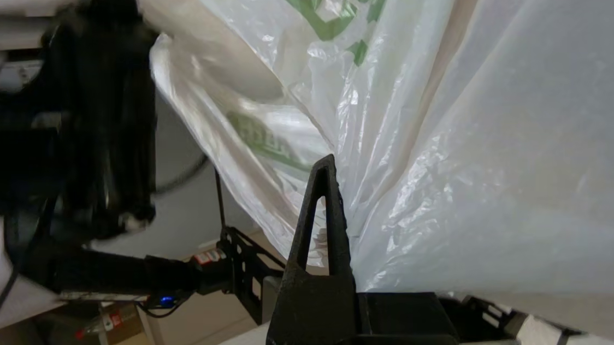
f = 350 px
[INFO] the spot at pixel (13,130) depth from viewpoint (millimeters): 234
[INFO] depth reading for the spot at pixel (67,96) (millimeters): 239
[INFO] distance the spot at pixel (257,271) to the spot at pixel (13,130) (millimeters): 496
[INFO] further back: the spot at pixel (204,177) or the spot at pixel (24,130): spot at pixel (204,177)
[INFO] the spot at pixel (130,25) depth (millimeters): 238
